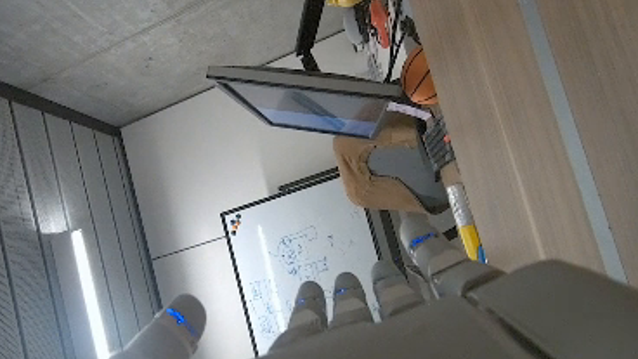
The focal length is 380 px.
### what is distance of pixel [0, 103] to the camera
161.7 cm

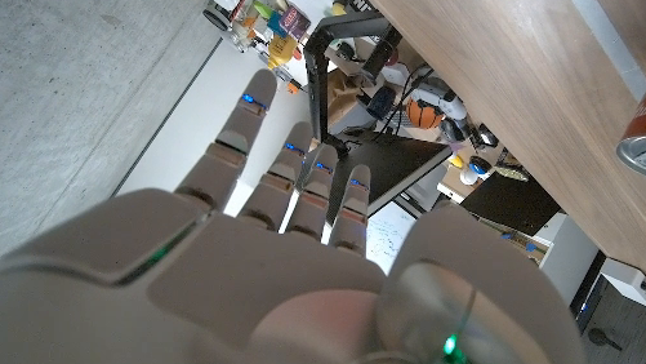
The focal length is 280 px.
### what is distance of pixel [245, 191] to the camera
223.7 cm

